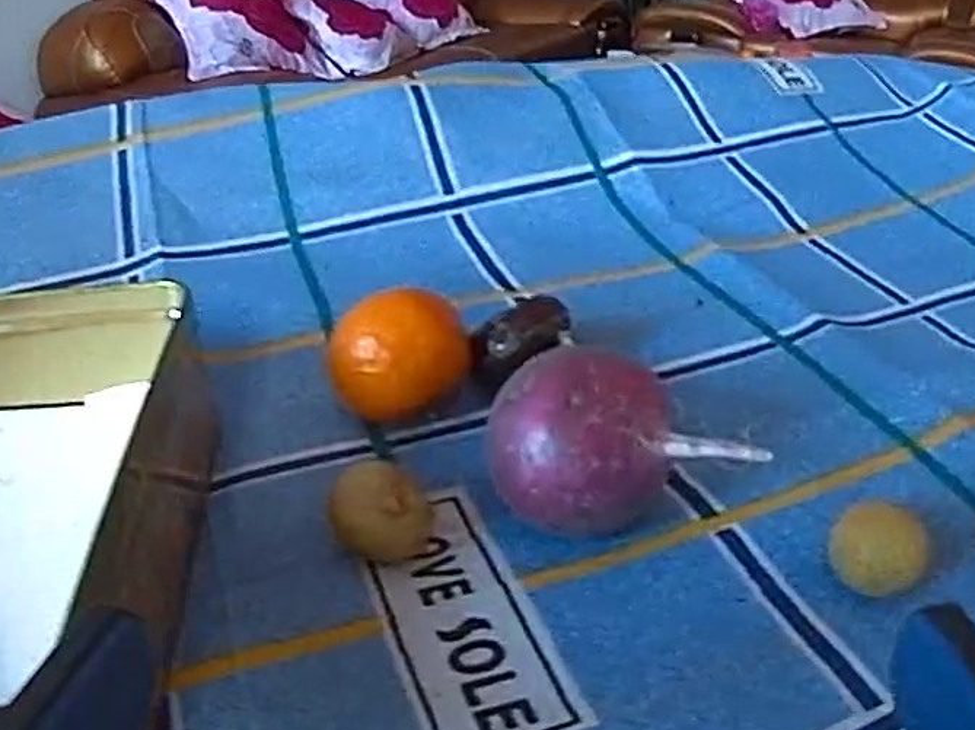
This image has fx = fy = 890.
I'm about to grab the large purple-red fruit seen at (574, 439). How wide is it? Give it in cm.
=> Roughly 4.6 cm.
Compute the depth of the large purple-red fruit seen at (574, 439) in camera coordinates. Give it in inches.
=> Its depth is about 8.7 in.
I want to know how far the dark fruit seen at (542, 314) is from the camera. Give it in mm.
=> It's about 300 mm away.
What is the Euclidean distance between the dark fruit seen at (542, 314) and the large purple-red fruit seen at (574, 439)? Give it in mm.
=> Somewhere around 86 mm.
